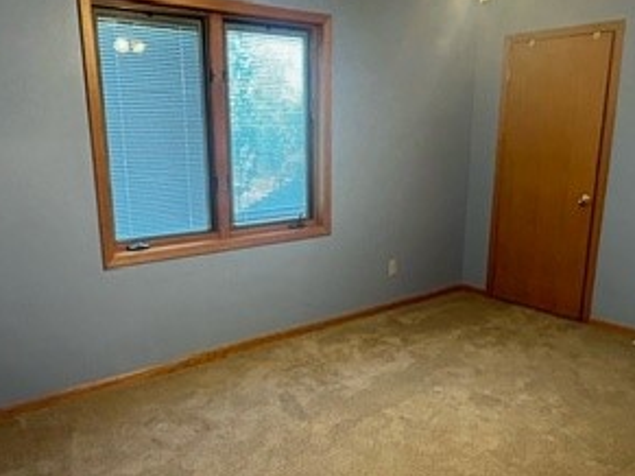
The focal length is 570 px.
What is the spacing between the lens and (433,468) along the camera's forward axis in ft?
7.62

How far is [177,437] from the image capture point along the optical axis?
8.37 ft

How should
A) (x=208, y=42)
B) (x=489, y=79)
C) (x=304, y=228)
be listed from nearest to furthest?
(x=208, y=42), (x=304, y=228), (x=489, y=79)

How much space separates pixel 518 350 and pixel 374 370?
38.6 inches

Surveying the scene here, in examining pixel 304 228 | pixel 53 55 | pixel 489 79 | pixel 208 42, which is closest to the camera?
pixel 53 55

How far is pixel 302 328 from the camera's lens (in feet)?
12.6

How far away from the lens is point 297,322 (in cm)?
382

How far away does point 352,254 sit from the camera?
404 centimetres

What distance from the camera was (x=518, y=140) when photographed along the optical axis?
4.30 m

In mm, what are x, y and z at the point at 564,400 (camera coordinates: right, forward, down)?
(1261, 2912, 846)

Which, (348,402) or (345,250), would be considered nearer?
(348,402)

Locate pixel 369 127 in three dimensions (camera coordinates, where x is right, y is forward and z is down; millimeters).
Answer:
(348, 3959, -741)

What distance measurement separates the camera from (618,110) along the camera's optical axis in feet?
12.3

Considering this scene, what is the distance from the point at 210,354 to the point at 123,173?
1.18 m

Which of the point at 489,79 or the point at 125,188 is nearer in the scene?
the point at 125,188

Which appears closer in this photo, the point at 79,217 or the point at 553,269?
the point at 79,217

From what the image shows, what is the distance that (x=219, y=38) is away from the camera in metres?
3.19

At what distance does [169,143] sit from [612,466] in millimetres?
2647

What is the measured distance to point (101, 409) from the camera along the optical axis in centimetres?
280

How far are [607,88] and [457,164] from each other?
1167 millimetres

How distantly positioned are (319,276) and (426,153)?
1284 mm

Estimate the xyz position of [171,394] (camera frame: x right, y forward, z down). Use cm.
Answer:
(-79, 297, 84)

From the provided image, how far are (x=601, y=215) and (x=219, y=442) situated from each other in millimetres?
2951
